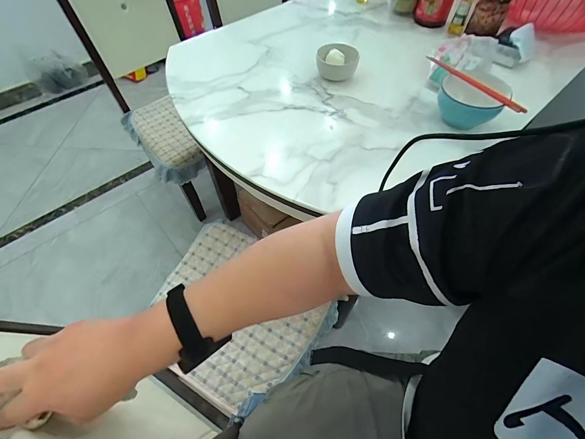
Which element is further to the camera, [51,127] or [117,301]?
[51,127]

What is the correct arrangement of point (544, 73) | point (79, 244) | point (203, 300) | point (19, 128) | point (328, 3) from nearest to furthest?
point (203, 300)
point (544, 73)
point (328, 3)
point (79, 244)
point (19, 128)

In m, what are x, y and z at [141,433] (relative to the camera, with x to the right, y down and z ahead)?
(-0.203, 0.289, 0.399)

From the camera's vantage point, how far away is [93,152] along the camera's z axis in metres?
1.80

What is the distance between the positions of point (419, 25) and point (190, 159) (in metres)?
0.93

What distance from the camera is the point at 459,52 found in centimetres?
71.8

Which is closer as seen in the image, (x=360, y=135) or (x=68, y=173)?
(x=360, y=135)

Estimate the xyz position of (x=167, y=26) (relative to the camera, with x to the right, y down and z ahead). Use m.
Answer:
(-0.532, -0.823, 1.263)

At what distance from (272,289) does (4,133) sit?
7.305ft

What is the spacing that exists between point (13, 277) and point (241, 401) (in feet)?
4.24

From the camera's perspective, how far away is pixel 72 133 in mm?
1802

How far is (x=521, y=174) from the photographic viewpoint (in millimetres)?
208

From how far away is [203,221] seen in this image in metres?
1.49

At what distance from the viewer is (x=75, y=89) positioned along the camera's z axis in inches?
83.31

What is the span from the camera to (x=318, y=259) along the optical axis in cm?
32.0

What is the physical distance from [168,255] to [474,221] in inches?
52.42

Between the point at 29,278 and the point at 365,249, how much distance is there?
158.9 cm

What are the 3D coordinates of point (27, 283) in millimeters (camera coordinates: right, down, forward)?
(-1141, 276, 1272)

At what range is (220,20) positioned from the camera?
50.33 inches

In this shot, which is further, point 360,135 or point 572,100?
point 572,100

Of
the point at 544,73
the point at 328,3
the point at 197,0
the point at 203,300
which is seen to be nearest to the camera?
the point at 203,300

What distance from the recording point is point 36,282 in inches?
50.01

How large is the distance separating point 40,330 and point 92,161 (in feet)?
5.26
